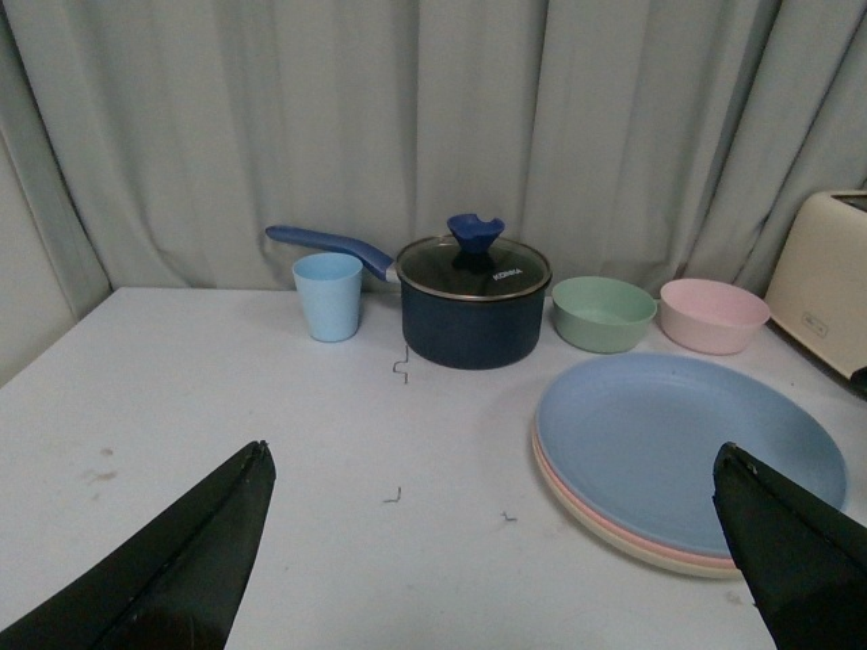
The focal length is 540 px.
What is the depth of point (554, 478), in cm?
40.6
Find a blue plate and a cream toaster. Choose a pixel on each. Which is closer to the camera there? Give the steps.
Blue plate: pixel (633, 427), depth ~ 48.4 cm
Cream toaster: pixel (817, 291), depth ~ 59.5 cm
Comparison: 48.4 < 59.5
Closer: blue plate
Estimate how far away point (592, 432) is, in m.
0.478
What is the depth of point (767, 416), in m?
0.471
